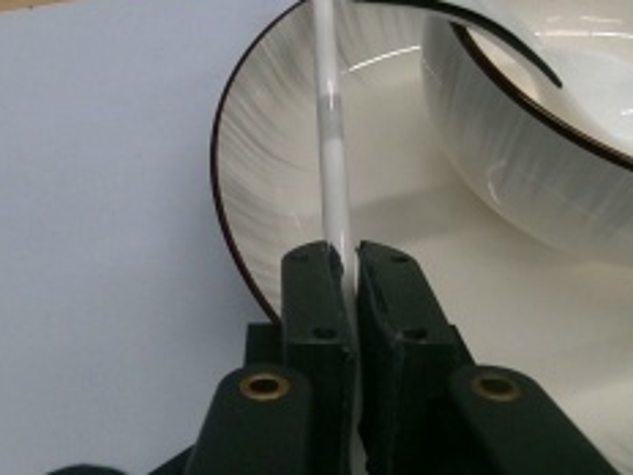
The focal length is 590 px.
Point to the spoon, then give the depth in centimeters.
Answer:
(487, 9), 12.8 centimeters

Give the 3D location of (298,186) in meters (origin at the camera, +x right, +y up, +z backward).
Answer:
(-0.006, 0.015, -0.182)

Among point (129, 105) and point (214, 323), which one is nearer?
point (214, 323)

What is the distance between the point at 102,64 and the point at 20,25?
0.042 meters

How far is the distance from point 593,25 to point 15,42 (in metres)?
0.205

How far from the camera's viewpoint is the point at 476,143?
138 mm

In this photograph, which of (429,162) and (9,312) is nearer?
(9,312)

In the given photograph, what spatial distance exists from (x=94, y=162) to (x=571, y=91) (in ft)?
0.498

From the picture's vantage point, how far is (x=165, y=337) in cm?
16.4

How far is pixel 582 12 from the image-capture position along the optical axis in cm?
18.2

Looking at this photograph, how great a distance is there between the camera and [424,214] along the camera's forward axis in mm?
183

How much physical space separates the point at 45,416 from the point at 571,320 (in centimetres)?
14.5

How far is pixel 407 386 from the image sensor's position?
76 millimetres

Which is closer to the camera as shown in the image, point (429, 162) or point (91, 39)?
point (429, 162)

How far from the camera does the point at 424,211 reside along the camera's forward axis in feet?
0.603

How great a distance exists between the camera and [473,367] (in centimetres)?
7.6

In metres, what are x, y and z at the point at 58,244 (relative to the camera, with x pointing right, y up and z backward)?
(-0.080, -0.002, -0.179)

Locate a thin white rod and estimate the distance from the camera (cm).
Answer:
[334,165], 13.0 cm

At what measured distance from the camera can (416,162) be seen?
7.60 inches
